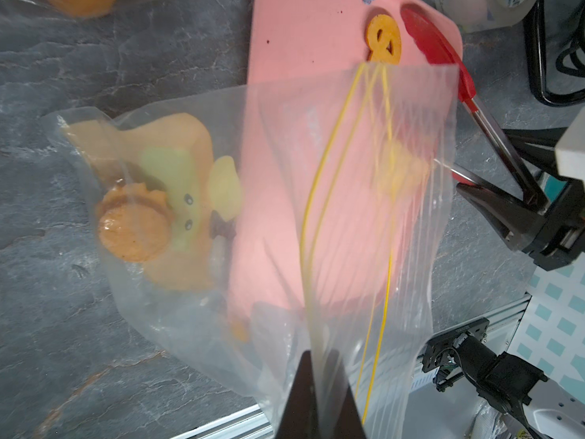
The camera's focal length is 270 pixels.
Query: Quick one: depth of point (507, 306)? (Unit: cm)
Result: 59 cm
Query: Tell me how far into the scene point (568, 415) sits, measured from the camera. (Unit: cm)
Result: 33 cm
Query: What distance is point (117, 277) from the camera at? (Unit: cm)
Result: 21 cm
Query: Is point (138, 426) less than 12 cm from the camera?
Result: no
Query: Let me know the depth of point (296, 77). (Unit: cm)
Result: 21 cm
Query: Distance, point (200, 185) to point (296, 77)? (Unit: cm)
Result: 11 cm
